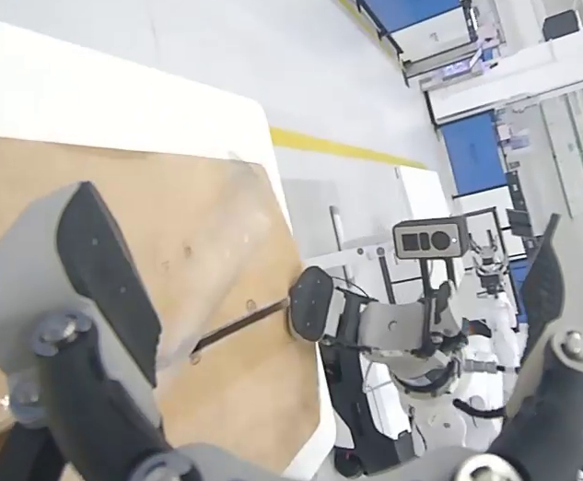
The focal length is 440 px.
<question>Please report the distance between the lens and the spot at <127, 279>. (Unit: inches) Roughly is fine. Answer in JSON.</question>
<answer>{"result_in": 4}</answer>
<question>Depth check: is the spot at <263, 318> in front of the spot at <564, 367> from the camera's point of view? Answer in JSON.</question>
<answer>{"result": false}</answer>
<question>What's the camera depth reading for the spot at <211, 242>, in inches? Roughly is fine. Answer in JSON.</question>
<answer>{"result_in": 12}</answer>
